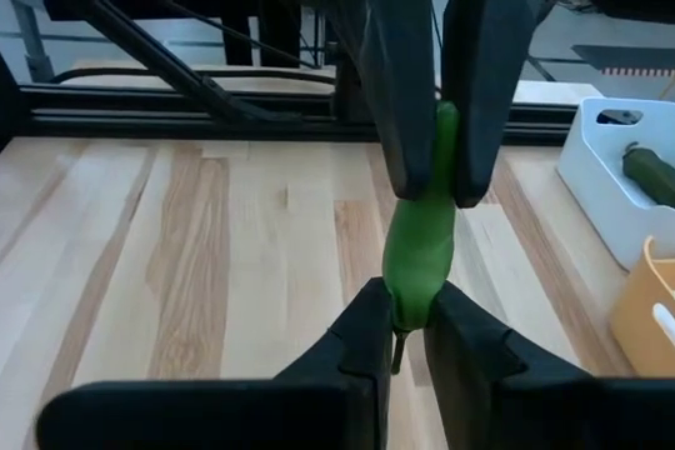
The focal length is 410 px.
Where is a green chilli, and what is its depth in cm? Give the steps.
Position in the image: (419, 244)
Edge pixels: (405, 330), (443, 102)
Size in the image = sqrt((443 - 405)^2 + (330 - 102)^2) = 231 px
True size: about 5.2 cm
Depth = focal length * true size / size in the image = 410 * 5.2 / 231 = 9.2 cm
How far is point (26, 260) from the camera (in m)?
0.314
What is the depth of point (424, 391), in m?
0.277
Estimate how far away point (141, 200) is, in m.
0.374
